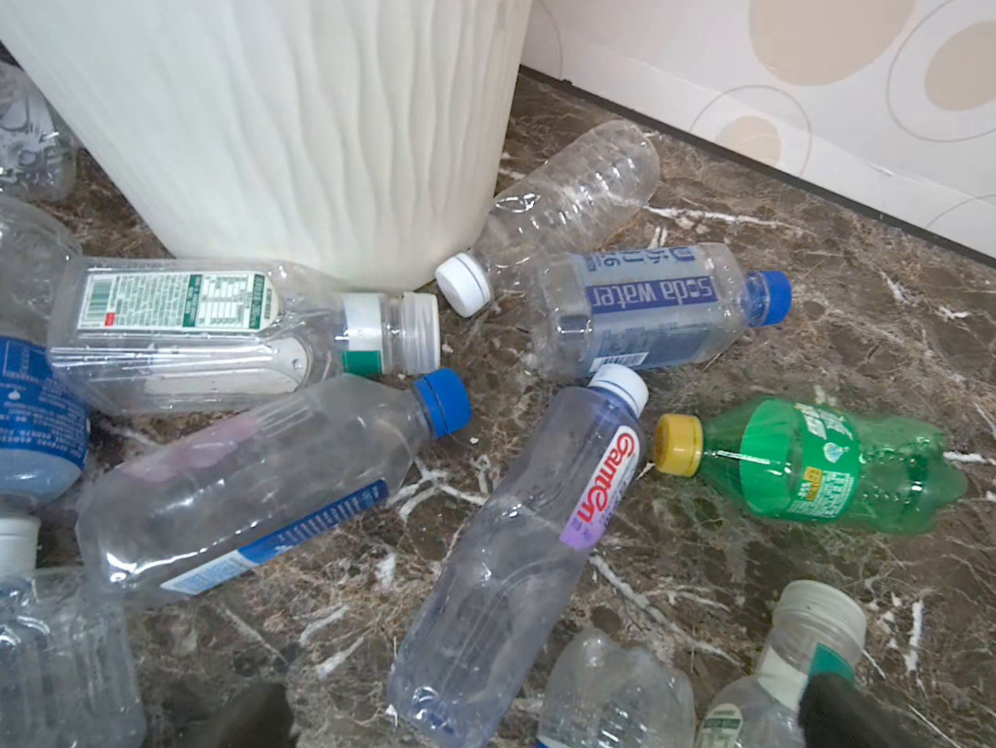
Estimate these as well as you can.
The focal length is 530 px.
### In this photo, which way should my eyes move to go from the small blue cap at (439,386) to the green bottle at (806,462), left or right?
Right.

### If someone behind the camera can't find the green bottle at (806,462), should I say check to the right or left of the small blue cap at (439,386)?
Right.

